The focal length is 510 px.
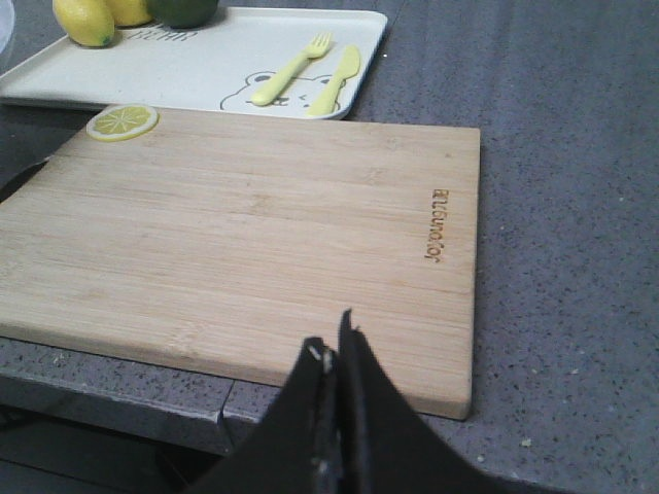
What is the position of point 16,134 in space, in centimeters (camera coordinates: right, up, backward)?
(-28.1, 9.2, -46.6)

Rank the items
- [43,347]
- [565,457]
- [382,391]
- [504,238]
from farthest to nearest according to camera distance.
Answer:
[504,238] → [43,347] → [565,457] → [382,391]

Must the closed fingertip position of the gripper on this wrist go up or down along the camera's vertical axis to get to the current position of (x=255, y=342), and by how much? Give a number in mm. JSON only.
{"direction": "down", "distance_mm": 22}

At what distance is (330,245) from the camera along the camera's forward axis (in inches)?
12.09

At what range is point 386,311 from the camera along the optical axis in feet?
0.877

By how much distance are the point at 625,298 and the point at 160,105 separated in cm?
41.5

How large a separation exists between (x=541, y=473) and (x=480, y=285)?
10.8cm

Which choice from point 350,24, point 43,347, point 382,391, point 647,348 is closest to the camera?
point 382,391

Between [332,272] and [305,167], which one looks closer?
[332,272]

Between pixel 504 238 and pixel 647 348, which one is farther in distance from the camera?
pixel 504 238

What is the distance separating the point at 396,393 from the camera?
0.284ft

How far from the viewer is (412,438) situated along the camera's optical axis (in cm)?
7.3

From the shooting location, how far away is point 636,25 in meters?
0.578

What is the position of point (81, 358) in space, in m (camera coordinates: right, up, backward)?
(-0.131, -0.066, -0.275)

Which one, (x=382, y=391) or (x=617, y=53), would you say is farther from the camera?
(x=617, y=53)

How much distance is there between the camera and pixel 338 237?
0.312m

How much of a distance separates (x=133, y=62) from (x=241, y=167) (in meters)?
0.282

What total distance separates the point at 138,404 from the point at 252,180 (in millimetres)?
169

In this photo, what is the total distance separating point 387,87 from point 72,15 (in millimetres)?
369

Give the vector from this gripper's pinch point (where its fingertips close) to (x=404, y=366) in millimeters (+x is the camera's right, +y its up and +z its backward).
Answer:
(34, -31, -126)

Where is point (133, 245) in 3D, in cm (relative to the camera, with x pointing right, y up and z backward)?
(-12.0, -0.6, -31.8)

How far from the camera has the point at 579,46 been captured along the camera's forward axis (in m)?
0.541

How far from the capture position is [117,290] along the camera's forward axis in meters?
0.289

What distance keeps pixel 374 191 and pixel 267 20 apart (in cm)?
40.2

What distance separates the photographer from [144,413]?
0.258m

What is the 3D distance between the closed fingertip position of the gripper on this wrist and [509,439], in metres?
0.149

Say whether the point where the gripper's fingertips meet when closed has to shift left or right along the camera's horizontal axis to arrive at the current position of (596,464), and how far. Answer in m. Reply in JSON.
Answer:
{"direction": "right", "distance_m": 0.112}
